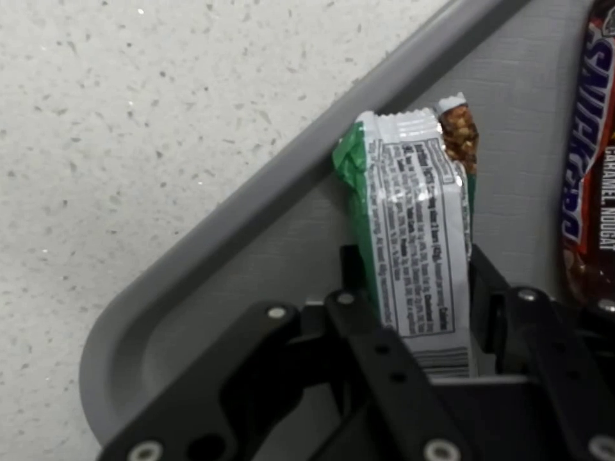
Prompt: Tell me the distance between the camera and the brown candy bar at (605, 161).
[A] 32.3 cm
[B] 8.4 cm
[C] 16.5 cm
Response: C

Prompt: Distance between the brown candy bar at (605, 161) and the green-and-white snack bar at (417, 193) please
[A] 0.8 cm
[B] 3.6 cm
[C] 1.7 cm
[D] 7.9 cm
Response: D

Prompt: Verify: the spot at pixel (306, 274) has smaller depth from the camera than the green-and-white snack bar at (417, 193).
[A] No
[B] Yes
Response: A

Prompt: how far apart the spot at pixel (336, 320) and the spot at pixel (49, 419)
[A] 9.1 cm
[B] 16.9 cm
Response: B

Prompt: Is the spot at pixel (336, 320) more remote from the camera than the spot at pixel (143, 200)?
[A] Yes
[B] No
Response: B

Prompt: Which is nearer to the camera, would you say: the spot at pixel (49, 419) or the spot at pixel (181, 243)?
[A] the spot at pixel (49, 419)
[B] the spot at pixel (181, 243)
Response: B

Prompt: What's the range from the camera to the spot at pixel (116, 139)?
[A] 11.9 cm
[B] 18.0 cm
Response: B

